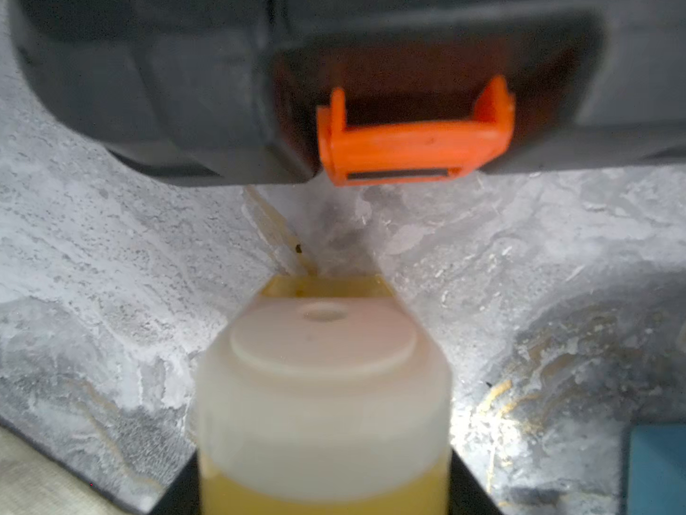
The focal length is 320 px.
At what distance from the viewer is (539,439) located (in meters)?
0.13

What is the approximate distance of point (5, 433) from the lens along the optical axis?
14.2 centimetres

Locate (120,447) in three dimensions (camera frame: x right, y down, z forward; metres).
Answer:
(-0.103, 0.082, 0.143)

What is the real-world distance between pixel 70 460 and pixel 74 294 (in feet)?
0.25

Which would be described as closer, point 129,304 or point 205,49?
point 205,49

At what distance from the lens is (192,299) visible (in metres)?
0.13

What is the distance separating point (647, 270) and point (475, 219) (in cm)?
6.2

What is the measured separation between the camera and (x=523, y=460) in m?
0.13

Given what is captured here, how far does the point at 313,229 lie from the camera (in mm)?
123

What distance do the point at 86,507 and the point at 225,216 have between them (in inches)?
5.55

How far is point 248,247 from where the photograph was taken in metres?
0.12

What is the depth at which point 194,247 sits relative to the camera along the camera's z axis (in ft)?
0.41

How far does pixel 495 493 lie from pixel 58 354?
7.77 inches

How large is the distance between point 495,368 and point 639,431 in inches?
2.07

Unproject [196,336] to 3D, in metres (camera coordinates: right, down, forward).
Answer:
(-0.063, 0.031, 0.133)

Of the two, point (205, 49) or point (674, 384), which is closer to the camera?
point (205, 49)

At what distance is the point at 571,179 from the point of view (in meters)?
0.12

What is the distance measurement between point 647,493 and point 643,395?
31mm

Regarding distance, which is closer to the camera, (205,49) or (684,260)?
(205,49)

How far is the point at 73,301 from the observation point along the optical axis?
133 millimetres

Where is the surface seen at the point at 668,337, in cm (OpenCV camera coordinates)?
(11.8, 2.7, 12.2)
